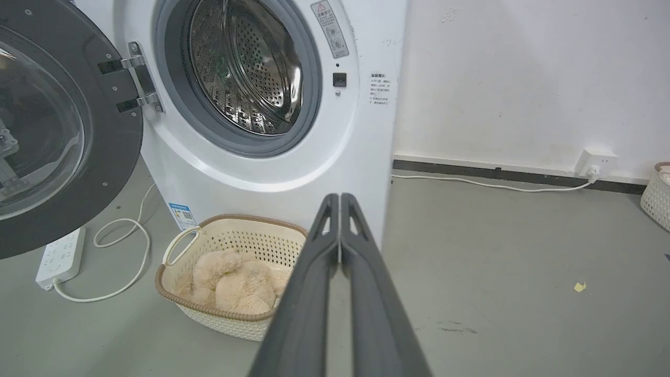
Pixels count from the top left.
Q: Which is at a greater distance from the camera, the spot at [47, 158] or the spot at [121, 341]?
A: the spot at [121, 341]
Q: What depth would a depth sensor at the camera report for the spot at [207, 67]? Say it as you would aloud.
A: fifty-six centimetres
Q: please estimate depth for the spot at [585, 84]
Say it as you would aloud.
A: seventy-four centimetres
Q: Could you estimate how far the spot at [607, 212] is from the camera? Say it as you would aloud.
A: eighty-one centimetres
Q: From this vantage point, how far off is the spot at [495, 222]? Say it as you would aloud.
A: eighty-one centimetres
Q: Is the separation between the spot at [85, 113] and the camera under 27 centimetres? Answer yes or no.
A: no
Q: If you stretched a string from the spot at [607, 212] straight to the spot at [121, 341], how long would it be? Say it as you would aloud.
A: one hundred forty-two centimetres
